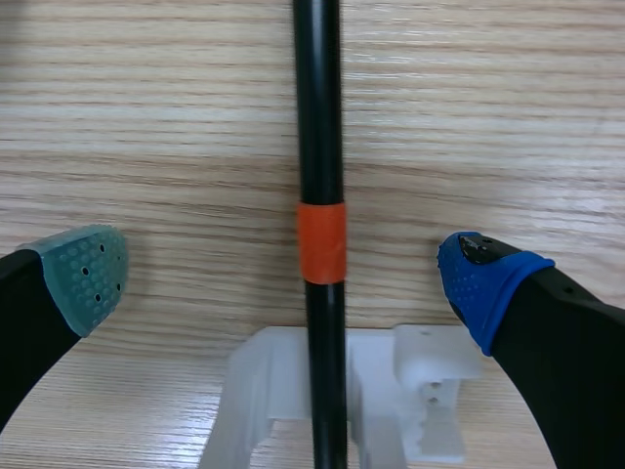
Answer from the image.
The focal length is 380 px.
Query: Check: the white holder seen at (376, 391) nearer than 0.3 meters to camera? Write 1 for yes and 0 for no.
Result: 1
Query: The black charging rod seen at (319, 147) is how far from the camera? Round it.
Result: about 0.09 meters
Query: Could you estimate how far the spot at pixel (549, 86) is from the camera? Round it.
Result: about 0.11 meters
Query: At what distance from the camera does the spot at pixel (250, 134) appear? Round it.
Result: about 0.12 meters
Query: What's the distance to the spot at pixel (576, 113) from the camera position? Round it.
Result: about 0.11 meters
